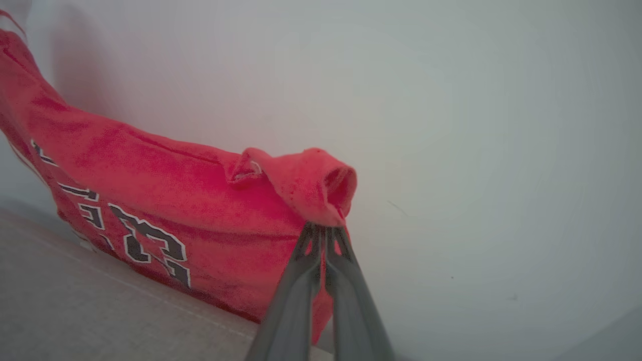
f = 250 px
how far is the point at 502,17 from the point at 544,59 in real life
Answer: Around 5.0 cm
What's the camera depth reading for the point at 502,17?
Answer: Around 15.4 cm
Depth estimate for the point at 544,59, please.
Answer: Around 17.0 cm
